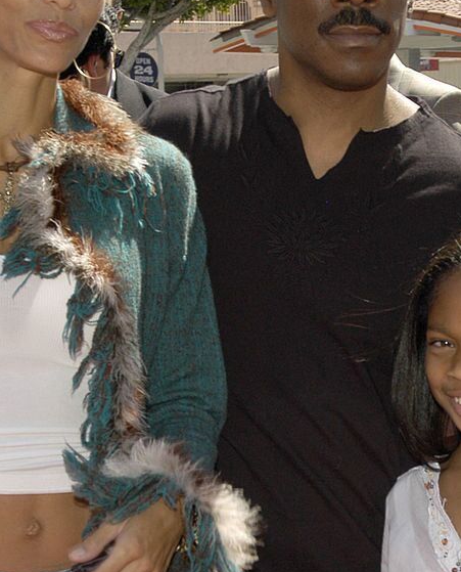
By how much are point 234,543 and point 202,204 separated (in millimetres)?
695

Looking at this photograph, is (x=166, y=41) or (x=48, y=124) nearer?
(x=48, y=124)

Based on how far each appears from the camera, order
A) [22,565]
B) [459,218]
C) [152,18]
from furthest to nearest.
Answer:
[152,18], [459,218], [22,565]

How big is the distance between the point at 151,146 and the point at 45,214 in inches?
10.6

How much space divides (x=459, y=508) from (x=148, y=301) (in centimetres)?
63

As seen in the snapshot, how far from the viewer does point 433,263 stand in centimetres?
241

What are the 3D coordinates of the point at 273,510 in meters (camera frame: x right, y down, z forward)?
(0.08, 0.40, 2.44)

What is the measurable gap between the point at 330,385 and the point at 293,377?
7 cm

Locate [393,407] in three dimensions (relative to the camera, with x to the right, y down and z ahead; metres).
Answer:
(0.29, 0.22, 2.42)

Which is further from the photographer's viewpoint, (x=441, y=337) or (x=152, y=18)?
(x=152, y=18)

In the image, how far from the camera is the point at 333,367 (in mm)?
2439

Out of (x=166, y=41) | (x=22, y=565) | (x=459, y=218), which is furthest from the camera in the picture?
(x=166, y=41)

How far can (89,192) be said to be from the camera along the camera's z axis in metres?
2.26

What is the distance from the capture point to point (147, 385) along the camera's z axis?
2.28 m

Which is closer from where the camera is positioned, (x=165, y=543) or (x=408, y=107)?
(x=165, y=543)

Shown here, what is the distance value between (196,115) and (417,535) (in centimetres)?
94

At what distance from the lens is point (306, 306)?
8.03 ft

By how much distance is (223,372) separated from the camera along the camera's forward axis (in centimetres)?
231

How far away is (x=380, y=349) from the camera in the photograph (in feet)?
8.08

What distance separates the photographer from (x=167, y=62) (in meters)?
39.8

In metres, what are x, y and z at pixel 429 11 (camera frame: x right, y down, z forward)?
(3.29, -4.51, 22.38)

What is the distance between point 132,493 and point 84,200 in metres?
0.50

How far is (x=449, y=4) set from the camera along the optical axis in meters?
27.5
